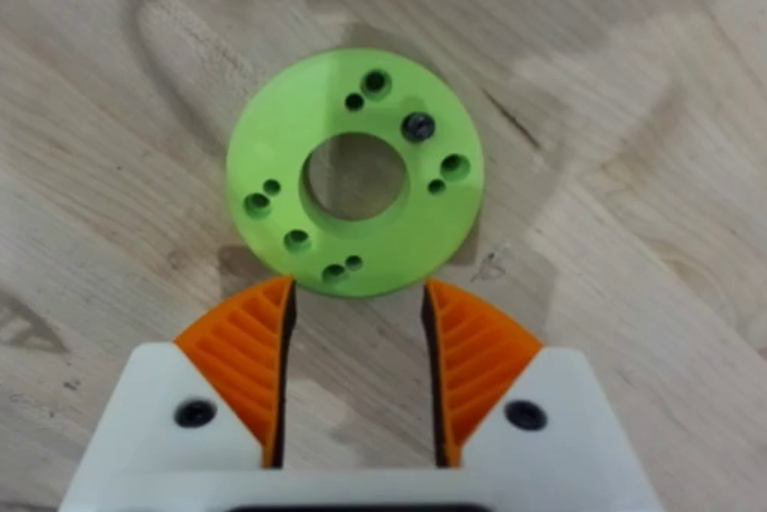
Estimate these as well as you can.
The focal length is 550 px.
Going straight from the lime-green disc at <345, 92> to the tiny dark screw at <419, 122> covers 0.03 m.
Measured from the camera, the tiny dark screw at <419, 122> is 0.19 m away.
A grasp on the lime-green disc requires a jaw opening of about 0.09 m.
